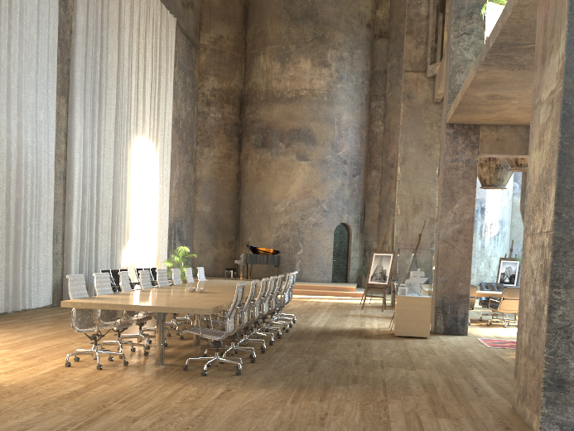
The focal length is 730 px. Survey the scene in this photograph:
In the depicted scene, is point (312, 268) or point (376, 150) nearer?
point (312, 268)

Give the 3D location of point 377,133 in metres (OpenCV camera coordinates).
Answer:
(3.54, -3.19, 28.99)

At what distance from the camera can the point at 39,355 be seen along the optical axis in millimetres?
8728

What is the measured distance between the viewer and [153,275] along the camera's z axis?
64.4 feet

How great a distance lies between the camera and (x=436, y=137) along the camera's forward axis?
20.4 meters

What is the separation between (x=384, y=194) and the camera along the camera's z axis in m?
28.4

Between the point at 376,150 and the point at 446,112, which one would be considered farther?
the point at 376,150

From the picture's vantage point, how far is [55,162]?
619 inches

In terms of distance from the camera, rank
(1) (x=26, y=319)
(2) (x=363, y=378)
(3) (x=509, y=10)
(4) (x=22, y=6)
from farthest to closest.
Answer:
(4) (x=22, y=6)
(1) (x=26, y=319)
(2) (x=363, y=378)
(3) (x=509, y=10)

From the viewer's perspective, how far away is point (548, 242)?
5.81m

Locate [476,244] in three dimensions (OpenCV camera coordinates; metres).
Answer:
(6.95, 1.05, 26.59)

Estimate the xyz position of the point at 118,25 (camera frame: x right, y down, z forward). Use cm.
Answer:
(-422, -474, 1912)

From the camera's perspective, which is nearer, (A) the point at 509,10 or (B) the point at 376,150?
(A) the point at 509,10

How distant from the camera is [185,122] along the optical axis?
26.3m

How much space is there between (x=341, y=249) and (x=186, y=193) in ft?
20.3

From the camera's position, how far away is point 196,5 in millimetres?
27597

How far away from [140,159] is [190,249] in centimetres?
727

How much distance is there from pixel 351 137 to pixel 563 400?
74.6 feet

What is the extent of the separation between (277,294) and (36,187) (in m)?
5.64

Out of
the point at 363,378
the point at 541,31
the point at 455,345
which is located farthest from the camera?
the point at 455,345

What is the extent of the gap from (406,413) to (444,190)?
7665 millimetres

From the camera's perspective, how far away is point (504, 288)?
49.6 feet

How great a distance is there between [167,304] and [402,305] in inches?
225
